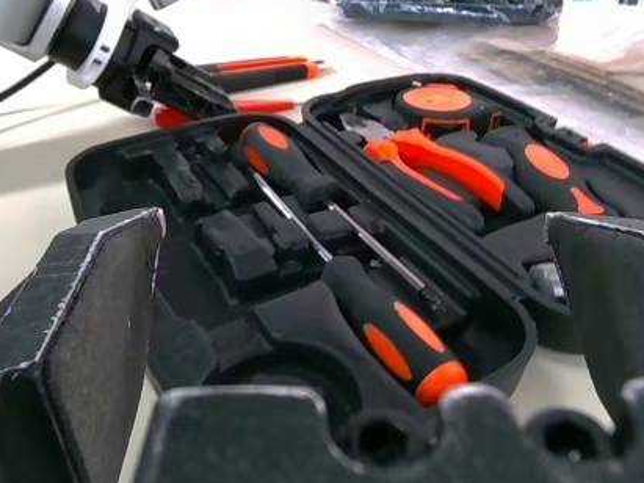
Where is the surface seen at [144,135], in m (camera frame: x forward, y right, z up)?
(0.366, -0.105, 0.063)

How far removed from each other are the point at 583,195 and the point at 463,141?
8.3 centimetres

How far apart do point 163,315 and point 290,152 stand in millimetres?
139

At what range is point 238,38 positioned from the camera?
0.618 metres

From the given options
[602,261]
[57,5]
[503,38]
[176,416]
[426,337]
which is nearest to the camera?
[176,416]

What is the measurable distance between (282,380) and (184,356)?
38 mm

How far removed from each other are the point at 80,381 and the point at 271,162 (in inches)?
11.59

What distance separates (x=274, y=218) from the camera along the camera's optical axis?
317mm

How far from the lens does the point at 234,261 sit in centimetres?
28.5

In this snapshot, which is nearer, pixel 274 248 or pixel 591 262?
pixel 591 262

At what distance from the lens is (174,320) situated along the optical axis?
0.825ft

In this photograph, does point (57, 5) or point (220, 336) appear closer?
point (220, 336)

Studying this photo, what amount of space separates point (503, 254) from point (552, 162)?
95 millimetres

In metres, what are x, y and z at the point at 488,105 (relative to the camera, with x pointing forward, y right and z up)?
(0.419, 0.113, 0.093)

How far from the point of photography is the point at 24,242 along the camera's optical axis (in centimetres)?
32.9

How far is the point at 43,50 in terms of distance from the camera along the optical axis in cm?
36.6

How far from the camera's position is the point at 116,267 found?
0.079 metres

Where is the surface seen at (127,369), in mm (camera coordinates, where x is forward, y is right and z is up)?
(81, -25, -16)

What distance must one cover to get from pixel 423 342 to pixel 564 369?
2.80 inches

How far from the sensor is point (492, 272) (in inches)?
10.97

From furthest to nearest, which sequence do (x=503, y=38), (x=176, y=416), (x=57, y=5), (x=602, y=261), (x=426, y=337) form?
(x=503, y=38) → (x=57, y=5) → (x=426, y=337) → (x=602, y=261) → (x=176, y=416)

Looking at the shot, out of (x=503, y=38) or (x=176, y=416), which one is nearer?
(x=176, y=416)

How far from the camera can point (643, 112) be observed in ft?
1.567
